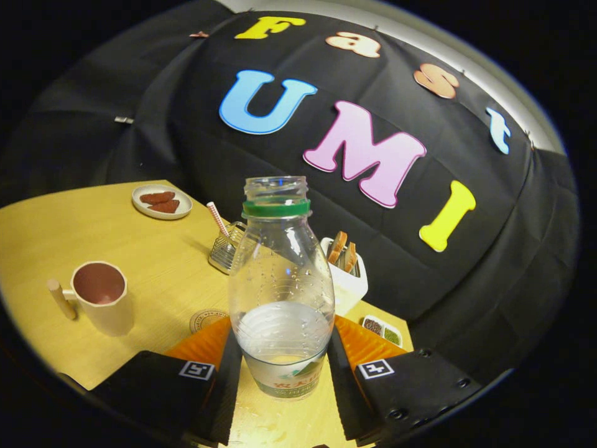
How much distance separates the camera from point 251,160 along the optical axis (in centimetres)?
64.3

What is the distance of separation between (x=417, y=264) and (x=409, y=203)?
258 millimetres

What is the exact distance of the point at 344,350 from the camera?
88mm

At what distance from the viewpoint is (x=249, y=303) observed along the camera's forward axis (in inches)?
3.49

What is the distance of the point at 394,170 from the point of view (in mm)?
577

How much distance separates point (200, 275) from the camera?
15.07 inches

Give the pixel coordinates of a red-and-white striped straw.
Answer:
[217, 219]

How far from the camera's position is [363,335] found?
0.102 metres

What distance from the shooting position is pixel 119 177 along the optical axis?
2.339 feet

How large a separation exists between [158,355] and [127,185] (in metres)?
0.831

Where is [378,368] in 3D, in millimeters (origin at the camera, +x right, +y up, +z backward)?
(36, -70, -61)

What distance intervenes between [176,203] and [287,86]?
0.605m

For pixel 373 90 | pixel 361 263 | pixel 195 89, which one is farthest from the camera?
pixel 195 89

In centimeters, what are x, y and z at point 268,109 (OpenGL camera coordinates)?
(-9.3, 45.1, -58.7)

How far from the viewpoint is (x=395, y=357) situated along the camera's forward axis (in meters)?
0.066

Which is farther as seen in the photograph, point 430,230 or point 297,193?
point 430,230

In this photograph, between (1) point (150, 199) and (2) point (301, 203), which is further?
(1) point (150, 199)

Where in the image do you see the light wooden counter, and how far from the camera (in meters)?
[150, 261], 0.338 meters

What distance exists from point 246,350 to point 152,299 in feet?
0.930
